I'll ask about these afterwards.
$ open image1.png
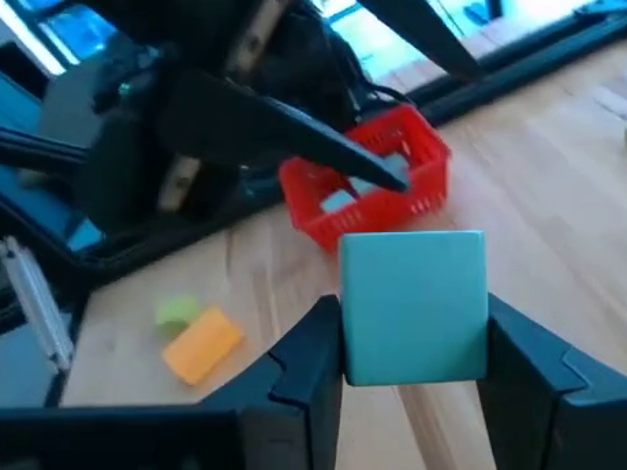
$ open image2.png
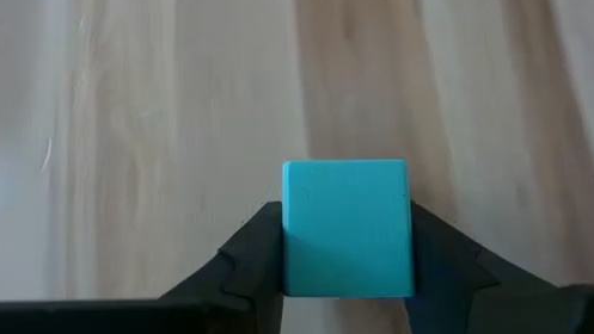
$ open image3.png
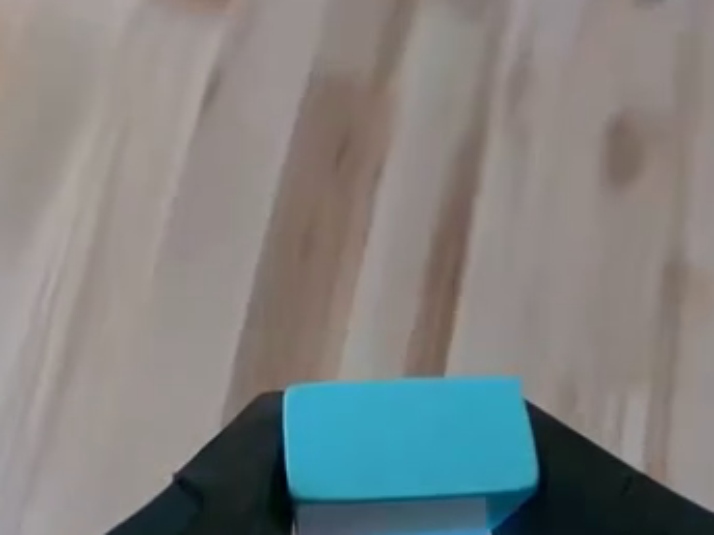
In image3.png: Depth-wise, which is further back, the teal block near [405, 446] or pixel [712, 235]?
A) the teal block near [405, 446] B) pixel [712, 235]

B)

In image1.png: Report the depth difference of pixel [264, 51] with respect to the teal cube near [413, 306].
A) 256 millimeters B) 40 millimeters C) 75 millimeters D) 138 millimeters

C)

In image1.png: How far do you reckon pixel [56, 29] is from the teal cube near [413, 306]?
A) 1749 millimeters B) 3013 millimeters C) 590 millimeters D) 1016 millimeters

B)

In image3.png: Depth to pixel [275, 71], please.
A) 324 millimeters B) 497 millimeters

A)

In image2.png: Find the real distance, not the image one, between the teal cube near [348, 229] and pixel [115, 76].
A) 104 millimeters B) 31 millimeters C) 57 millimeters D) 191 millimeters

A)

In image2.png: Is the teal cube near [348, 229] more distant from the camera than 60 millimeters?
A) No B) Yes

B)

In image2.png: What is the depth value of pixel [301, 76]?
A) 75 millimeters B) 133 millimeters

B)

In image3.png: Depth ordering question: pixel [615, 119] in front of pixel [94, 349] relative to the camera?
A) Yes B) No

B)

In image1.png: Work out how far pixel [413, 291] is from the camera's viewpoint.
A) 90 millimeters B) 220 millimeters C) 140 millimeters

A)

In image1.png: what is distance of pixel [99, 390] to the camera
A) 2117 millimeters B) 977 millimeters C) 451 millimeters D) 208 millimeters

C)

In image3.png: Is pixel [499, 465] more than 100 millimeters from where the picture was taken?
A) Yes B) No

B)

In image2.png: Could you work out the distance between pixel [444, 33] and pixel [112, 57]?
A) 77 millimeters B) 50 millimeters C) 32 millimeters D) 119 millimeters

D)

